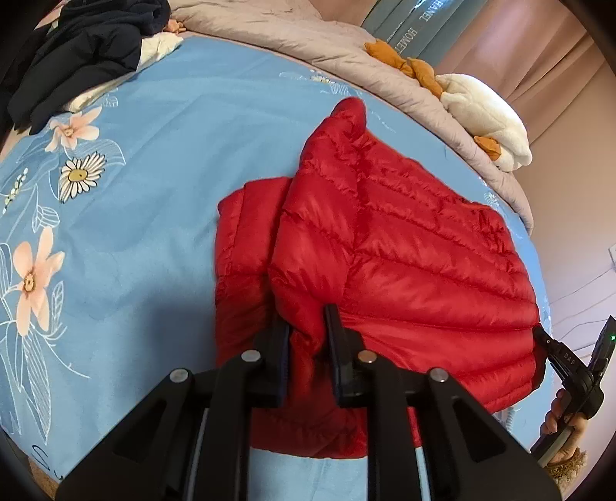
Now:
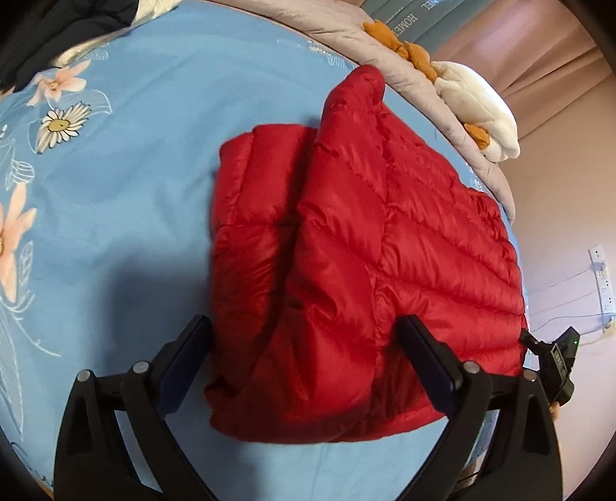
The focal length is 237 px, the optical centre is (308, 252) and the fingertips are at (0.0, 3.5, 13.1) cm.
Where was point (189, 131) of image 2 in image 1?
[196, 181]
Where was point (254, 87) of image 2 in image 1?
[256, 129]
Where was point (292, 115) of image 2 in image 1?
[292, 155]
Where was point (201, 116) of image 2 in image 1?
[206, 165]
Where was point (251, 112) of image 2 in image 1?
[253, 157]
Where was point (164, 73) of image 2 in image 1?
[170, 121]
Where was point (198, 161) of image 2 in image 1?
[205, 210]
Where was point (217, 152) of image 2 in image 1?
[217, 208]
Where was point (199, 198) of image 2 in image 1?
[207, 246]
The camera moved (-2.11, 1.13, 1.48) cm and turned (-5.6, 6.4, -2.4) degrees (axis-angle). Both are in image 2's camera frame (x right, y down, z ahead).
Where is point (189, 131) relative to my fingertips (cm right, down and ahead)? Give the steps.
Match in image 1: (196, 181)
Lens distortion: too large to triangulate
Depth by eye ~ 15.1 cm
Right of the camera ~ -9.4 cm
Down from the camera ~ -9.5 cm
Offset = (right, down, depth) - fingertips = (-9.4, -9.5, 15.1) - (0.0, 3.5, 13.1) = (-9.4, -13.0, 2.0) cm
If I closed now, would that point be between the fingertips? no
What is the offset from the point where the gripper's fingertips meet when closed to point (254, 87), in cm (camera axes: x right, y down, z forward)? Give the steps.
Match in image 1: (256, 129)
Lens distortion: too large to triangulate
Depth by eye ~ 20.8 cm
Right of the camera ~ -6.0 cm
Down from the camera ~ -18.0 cm
Offset = (right, down, depth) - fingertips = (-6.0, -18.0, 20.8) - (0.0, 3.5, 13.1) = (-6.0, -21.5, 7.7) cm
If I closed now, would that point be between the fingertips? no
